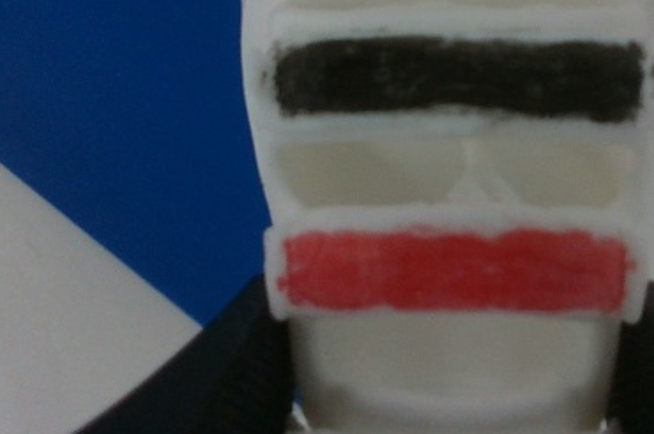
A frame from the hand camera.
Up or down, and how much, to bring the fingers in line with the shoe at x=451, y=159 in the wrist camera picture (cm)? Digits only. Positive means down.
-3.5
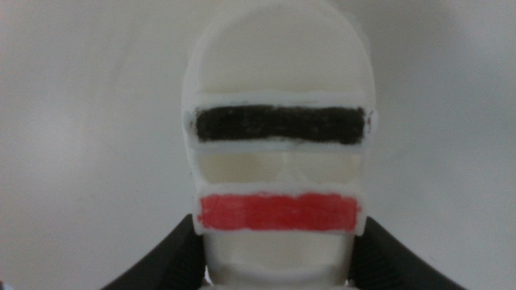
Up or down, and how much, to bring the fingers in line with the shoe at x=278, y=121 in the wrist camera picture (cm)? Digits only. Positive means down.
-4.7
